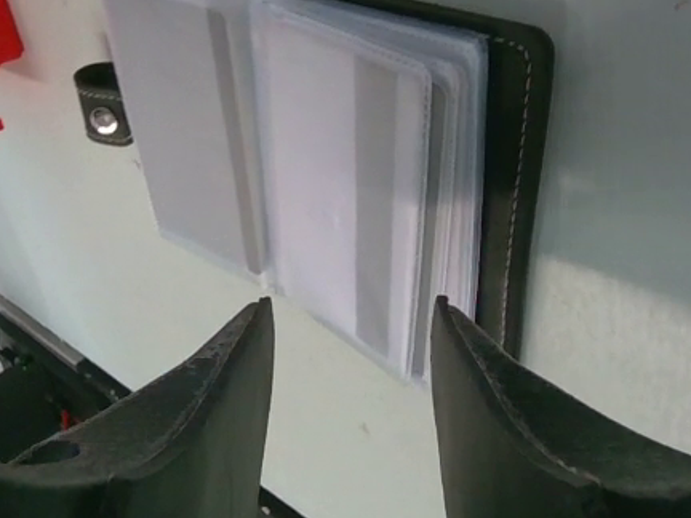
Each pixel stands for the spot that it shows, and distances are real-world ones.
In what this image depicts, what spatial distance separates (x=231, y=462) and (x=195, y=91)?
12.8cm

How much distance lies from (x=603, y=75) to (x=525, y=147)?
2.0cm

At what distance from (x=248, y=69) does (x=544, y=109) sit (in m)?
0.081

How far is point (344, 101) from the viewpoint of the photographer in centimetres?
15.8

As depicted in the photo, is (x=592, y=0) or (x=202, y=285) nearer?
(x=592, y=0)

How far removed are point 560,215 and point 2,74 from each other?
0.973ft

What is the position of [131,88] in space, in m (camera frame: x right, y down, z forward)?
(-0.068, -0.054, 0.219)

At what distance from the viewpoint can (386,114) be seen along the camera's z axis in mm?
151

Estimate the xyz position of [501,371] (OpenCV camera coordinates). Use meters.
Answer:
(0.023, 0.017, 0.103)

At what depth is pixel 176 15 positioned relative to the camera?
0.612 ft

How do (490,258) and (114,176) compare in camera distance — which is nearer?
(490,258)

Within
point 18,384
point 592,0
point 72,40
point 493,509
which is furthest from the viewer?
point 18,384

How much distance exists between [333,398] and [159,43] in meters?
0.135

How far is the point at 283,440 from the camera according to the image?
11.90 inches

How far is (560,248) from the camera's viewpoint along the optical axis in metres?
0.148

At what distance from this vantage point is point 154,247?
0.301 meters

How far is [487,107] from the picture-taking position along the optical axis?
0.447 ft

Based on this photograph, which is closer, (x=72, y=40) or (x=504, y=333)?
(x=504, y=333)

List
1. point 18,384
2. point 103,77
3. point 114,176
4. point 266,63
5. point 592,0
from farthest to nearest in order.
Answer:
point 18,384, point 114,176, point 103,77, point 266,63, point 592,0

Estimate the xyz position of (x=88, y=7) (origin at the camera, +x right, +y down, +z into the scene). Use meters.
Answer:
(-0.091, -0.090, 0.243)

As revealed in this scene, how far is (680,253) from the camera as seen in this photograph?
129 millimetres

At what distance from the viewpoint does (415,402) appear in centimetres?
21.6

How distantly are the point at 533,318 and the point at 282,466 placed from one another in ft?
0.611
